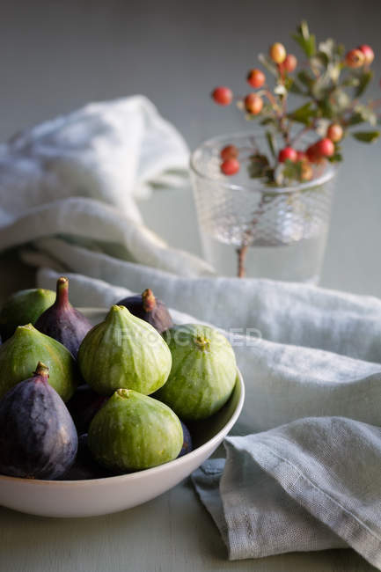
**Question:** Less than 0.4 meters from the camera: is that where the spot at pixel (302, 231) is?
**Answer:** Nope

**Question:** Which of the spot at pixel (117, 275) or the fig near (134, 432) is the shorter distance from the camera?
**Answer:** fig near (134, 432)

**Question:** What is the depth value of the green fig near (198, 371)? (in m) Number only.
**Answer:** 0.619

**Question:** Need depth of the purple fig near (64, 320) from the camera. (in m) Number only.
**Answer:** 0.637

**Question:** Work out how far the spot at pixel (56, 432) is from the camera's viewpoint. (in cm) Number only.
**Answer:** 56.4

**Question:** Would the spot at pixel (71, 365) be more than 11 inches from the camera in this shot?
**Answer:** Yep

